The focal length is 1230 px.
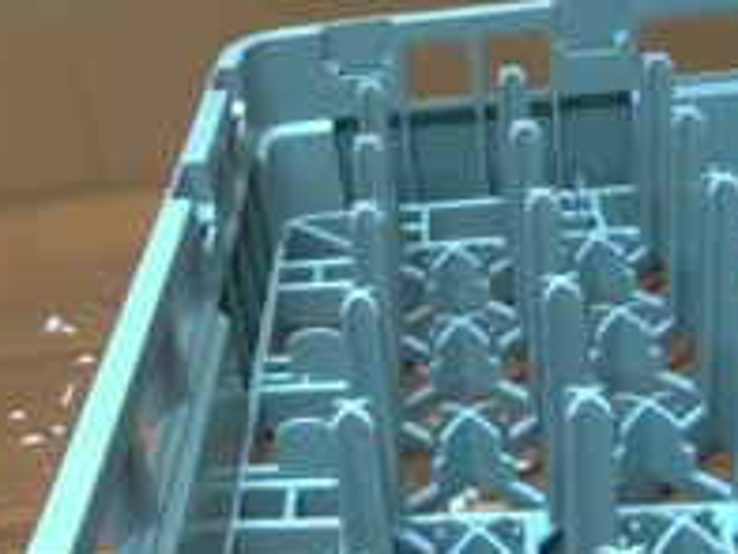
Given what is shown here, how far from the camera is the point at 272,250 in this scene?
511 mm

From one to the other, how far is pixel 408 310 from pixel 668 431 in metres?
0.138

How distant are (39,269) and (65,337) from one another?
73 mm

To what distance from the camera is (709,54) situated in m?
0.555

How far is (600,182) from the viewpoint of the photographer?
0.525 metres

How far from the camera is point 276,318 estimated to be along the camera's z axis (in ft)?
1.574

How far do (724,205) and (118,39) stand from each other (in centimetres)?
34.3

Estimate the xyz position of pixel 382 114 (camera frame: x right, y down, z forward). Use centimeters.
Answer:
(0.4, -6.6, 49.4)

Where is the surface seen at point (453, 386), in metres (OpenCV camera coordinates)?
(0.028, 0.038, 0.437)

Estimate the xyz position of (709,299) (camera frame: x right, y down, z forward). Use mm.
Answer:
(100, 6, 375)

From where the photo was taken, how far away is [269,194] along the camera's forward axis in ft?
1.680

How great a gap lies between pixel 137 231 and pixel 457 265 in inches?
7.18

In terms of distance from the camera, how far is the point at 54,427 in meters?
0.449

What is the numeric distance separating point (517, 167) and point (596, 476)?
0.671 feet

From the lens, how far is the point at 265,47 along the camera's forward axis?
1.648 feet

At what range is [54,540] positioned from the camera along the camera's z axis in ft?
0.783

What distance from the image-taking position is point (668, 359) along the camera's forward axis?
452 mm
